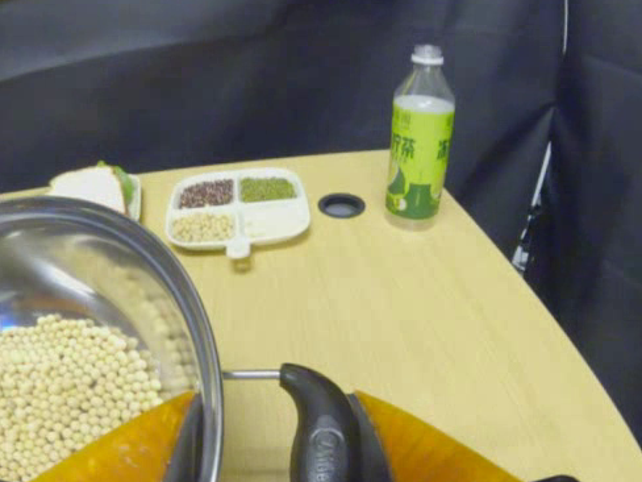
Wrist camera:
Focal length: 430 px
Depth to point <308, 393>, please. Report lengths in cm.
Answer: 12cm
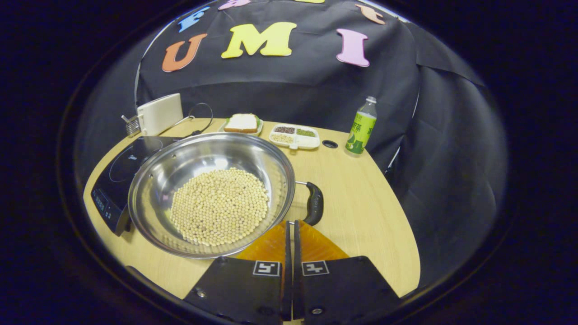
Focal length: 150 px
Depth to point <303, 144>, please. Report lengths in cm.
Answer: 42cm
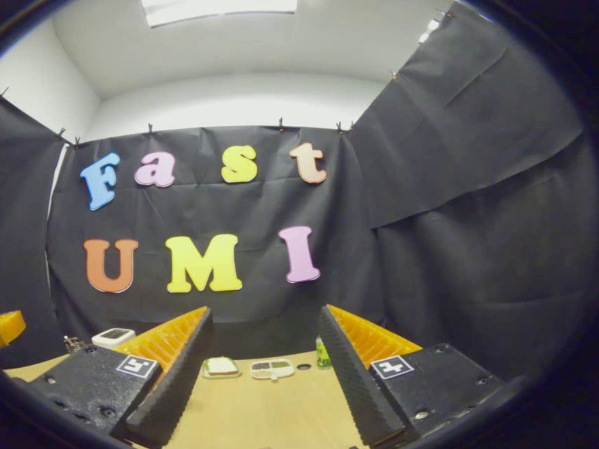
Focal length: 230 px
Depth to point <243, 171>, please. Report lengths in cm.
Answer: 124cm
